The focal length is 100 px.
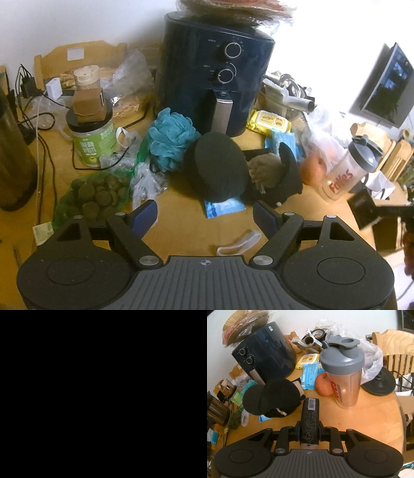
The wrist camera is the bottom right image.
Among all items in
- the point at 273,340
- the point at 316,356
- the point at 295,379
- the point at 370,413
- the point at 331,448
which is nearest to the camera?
the point at 331,448

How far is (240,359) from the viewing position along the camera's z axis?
0.321 m

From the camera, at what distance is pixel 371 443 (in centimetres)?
6.2

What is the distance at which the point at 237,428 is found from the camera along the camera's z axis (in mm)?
397

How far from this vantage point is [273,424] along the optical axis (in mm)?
330

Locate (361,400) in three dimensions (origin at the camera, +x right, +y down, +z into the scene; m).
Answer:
(0.156, 0.003, 0.264)

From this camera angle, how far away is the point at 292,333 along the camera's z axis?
0.531 metres

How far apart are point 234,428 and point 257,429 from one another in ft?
0.666

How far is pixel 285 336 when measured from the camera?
1.778 ft

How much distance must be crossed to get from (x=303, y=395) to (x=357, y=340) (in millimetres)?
245

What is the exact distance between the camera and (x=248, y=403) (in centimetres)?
32.0

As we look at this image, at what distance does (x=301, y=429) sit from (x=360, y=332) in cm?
78.2

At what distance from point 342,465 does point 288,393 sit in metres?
0.262

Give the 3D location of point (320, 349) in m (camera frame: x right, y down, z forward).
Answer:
(0.051, -0.232, 0.402)

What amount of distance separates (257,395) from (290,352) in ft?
0.875

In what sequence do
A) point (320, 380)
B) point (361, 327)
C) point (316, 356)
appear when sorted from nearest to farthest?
point (320, 380)
point (316, 356)
point (361, 327)

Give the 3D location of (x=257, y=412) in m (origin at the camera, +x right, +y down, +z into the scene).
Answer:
(-0.187, 0.048, 0.317)

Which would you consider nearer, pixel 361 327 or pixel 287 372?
pixel 287 372

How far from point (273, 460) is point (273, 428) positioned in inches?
11.73

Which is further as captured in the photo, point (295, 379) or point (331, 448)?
point (295, 379)

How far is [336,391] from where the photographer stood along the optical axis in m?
0.216

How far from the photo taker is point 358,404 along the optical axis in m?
0.262

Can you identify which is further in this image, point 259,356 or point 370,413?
point 259,356
